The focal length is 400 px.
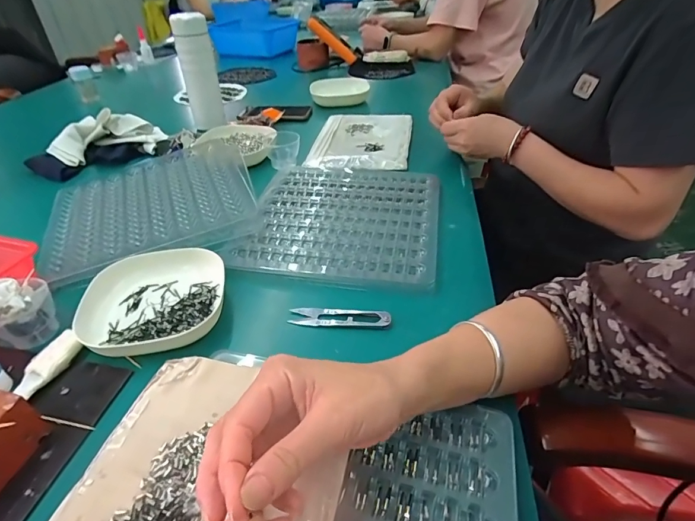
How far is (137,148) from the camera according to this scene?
769 mm

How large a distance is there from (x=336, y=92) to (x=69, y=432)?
2.882 ft

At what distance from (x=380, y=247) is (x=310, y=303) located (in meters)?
0.121

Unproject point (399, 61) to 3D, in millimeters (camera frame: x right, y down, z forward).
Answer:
(157, -612, 1256)

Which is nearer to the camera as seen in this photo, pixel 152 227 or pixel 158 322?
pixel 158 322

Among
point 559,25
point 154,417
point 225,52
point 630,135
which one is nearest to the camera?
point 154,417

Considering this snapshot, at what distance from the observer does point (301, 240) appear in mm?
510

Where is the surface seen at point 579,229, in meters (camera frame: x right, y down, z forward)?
(0.368, -0.048, 0.653)

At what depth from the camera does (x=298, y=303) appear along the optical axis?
1.410ft

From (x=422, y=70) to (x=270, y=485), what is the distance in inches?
49.71

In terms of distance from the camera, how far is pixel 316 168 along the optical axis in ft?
2.263

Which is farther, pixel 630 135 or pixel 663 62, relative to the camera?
pixel 630 135

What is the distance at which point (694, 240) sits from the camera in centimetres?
159.7

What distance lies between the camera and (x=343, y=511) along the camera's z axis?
26.4 cm

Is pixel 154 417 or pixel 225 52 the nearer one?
pixel 154 417

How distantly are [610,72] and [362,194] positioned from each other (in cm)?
34.0

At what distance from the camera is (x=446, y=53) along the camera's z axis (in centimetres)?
127.7

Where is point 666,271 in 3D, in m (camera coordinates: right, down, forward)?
(0.221, 0.008, 0.286)

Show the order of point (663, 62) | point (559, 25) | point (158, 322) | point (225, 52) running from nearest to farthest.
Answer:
1. point (158, 322)
2. point (663, 62)
3. point (559, 25)
4. point (225, 52)

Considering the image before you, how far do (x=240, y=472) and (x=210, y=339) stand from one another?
0.218 metres

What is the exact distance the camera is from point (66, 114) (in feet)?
4.731

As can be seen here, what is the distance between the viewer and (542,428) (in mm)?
375

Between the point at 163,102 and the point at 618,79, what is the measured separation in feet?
4.771
